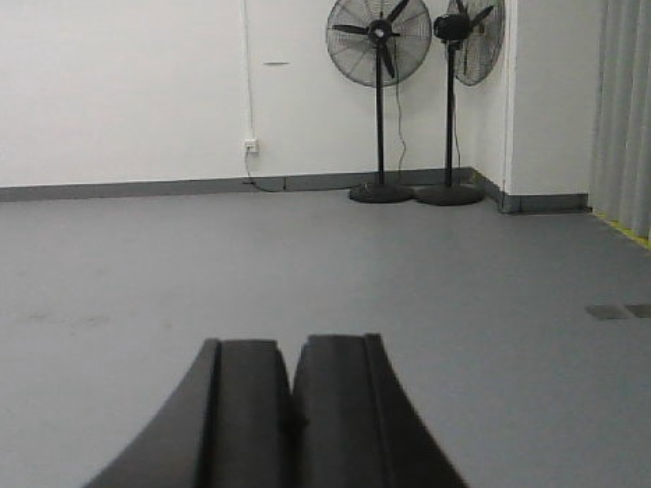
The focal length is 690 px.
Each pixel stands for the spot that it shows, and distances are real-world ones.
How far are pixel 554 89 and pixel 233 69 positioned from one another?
178.2 cm

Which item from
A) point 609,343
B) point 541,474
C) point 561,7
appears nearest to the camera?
point 541,474

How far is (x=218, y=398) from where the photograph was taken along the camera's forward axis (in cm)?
10.2

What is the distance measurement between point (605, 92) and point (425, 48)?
1064 millimetres

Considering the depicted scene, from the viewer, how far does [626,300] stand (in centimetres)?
250.9

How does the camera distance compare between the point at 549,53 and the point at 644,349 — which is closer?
the point at 644,349

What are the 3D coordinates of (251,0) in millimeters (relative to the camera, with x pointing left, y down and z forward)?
(424, -1399, 3893)

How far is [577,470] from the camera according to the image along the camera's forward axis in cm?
161.8

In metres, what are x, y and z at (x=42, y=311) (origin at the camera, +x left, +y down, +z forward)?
(1.046, 0.251, 2.522)

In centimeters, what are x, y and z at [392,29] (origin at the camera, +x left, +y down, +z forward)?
(-38.1, -122.0, 390.5)

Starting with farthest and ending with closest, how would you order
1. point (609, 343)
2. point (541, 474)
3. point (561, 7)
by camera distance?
1. point (561, 7)
2. point (609, 343)
3. point (541, 474)

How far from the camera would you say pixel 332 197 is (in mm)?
4030

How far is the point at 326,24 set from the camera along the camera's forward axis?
395.1 cm

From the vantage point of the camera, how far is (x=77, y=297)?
2.64 meters

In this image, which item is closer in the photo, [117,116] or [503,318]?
[503,318]

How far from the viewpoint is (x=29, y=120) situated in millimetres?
4033

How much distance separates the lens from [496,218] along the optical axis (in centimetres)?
350.9

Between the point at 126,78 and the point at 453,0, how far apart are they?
1944 millimetres

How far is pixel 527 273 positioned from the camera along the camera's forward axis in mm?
2774

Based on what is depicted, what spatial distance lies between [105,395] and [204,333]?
41.5 cm

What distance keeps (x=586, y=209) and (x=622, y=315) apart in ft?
4.22

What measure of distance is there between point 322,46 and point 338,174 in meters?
0.77

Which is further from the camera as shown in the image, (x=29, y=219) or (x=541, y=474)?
(x=29, y=219)
